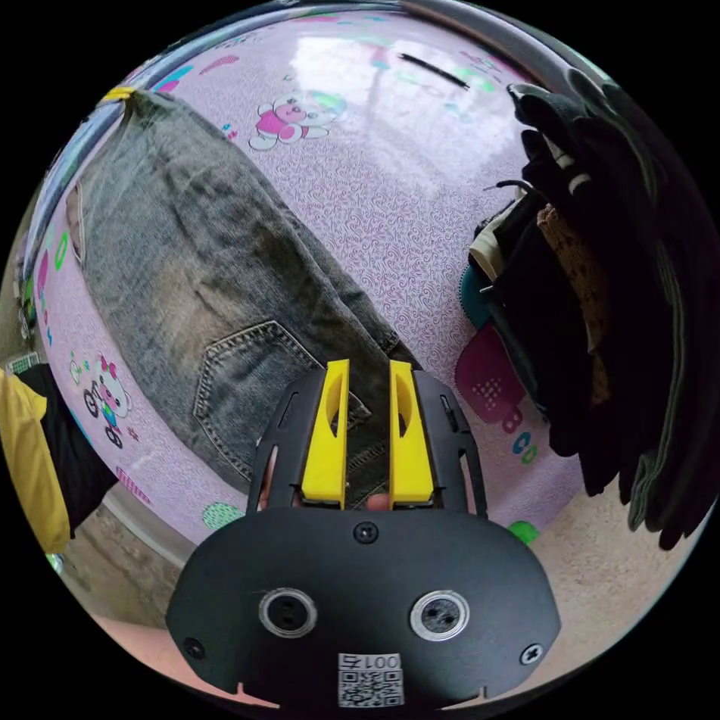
- Tell me the distance from the viewpoint to the point at (410,219). Use cm. Roughly is fine. Tell me briefly.
- 18 centimetres from the camera.
- What is the distance between the camera and the point at (477,189)? Use cm. Roughly is fine. Tell me briefly.
- Looks like 18 centimetres.
- So how far is the point at (453,212) from the point at (477,189)? Use cm. Roughly is fine. Tell me briefly.
- About 6 centimetres, straight-line.
- Give me the depth of the point at (396,304). Use cm. Roughly is fine. Tell me briefly.
- 20 centimetres, roughly.
- What depth would a depth sensor at the camera report for the point at (453,212)? Use cm. Roughly is fine. Tell me briefly.
- I'd estimate 19 centimetres.
